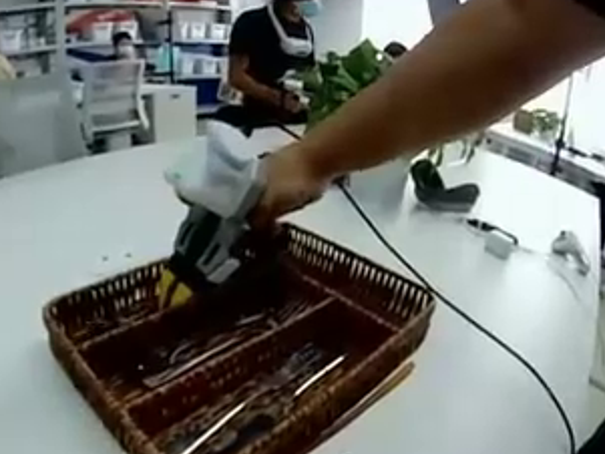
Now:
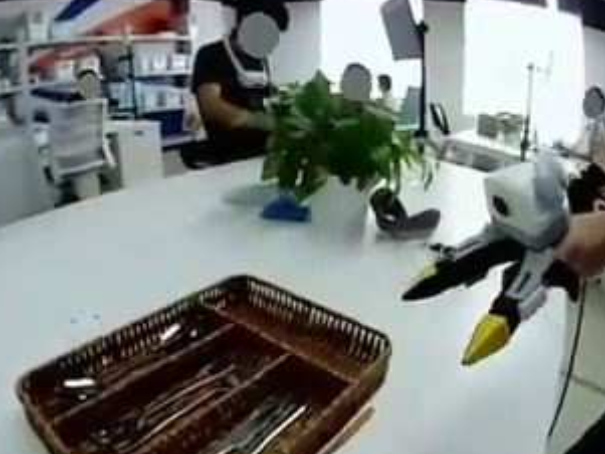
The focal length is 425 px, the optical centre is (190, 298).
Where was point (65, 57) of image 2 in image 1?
[103, 19]
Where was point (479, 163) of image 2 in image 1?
[513, 155]
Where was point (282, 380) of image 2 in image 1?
[320, 329]
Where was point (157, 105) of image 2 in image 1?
[193, 72]
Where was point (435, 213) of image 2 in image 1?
[473, 188]
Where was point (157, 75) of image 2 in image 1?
[195, 42]
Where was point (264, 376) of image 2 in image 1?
[305, 319]
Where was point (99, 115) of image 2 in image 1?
[135, 76]
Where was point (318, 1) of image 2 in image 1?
out of view
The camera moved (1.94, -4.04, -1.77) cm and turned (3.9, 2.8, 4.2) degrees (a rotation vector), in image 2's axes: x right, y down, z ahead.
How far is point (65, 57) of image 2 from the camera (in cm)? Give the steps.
In image 1: (103, 19)
Lens distortion: too large to triangulate
Depth by eye ≈ 422.9 cm
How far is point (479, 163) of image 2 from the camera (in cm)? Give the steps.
In image 1: (513, 155)
Lens distortion: too large to triangulate
Depth by eye ≈ 255.6 cm
